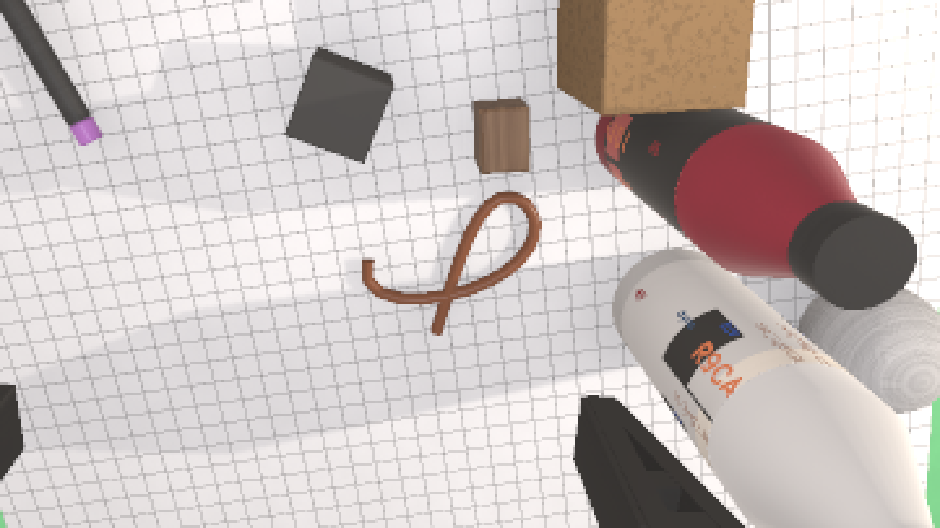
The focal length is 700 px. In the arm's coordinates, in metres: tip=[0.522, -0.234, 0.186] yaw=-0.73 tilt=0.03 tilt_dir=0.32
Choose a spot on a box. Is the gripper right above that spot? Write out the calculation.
Box: pixel (657, 27)
Where the gripper would land: (345, 112)
Error right in the image ≈ 0.124 m
Error up in the image ≈ 0.043 m
Image right, in the arm's axes = (cos(yaw), sin(yaw)) = (cos(-0.73), sin(-0.73)) = (0.745, -0.667)
Image up, in the arm's axes = (-sin(yaw), cos(yaw)) = (0.667, 0.745)
Move = error right · image right + error up · image up = 0.124 · (0.745, -0.667) + 0.043 · (0.667, 0.745) = (0.121, -0.051) m
Goal = tip + move = (0.522, -0.234) + (0.121, -0.051) = (0.643, -0.285) m
Length of the move = √(0.121² + (-0.051)²) = 0.131 m
Lined up (within 0.02 m)? 0.131 ≥ 0.02, so no
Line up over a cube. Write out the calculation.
Cube: pixel (339, 105)
Where the gripper would land: (345, 112)
Error right in the image ≈ -0.003 m
Error up in the image ≈ 0.003 m
Image right, in the arm's axes = (cos(yaw), sin(yaw)) = (cos(-0.73), sin(-0.73)) = (0.745, -0.667)
Image up, in the arm's axes = (-sin(yaw), cos(yaw)) = (0.667, 0.745)
Move = error right · image right + error up · image up = -0.003 · (0.745, -0.667) + 0.003 · (0.667, 0.745) = (0.000, 0.004) m
Goal = tip + move = (0.522, -0.234) + (0.000, 0.004) = (0.522, -0.230) m
Length of the move = √(0.000² + 0.004²) = 0.004 m
Lined up before moving (within 0.02 m)? 0.004 < 0.02, so yes
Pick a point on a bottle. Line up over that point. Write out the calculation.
Bottle: pixel (759, 201)
Where the gripper would land: (345, 112)
Error right in the image ≈ 0.140 m
Error up in the image ≈ -0.008 m
Image right, in the arm's axes = (cos(yaw), sin(yaw)) = (cos(-0.73), sin(-0.73)) = (0.745, -0.667)
Image up, in the arm's axes = (-sin(yaw), cos(yaw)) = (0.667, 0.745)
Move = error right · image right + error up · image up = 0.140 · (0.745, -0.667) + (-0.008) · (0.667, 0.745) = (0.099, -0.099) m
Goal = tip + move = (0.522, -0.234) + (0.099, -0.099) = (0.621, -0.333) m
Length of the move = √(0.099² + (-0.099)²) = 0.140 m
Lined up before moving (within 0.02 m)? 0.140 ≥ 0.02, so no
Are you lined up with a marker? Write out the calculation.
Marker: pixel (35, 42)
Where the gripper would land: (345, 112)
Error right in the image ≈ -0.149 m
Error up in the image ≈ 0.026 m
Image right, in the arm's axes = (cos(yaw), sin(yaw)) = (cos(-0.73), sin(-0.73)) = (0.745, -0.667)
Image up, in the arm's axes = (-sin(yaw), cos(yaw)) = (0.667, 0.745)
Move = error right · image right + error up · image up = -0.149 · (0.745, -0.667) + 0.026 · (0.667, 0.745) = (-0.094, 0.119) m
Goal = tip + move = (0.522, -0.234) + (-0.094, 0.119) = (0.428, -0.115) m
Length of the move = √((-0.094)² + 0.119²) = 0.152 m
Lined up (within 0.02 m)? 0.152 ≥ 0.02, so no
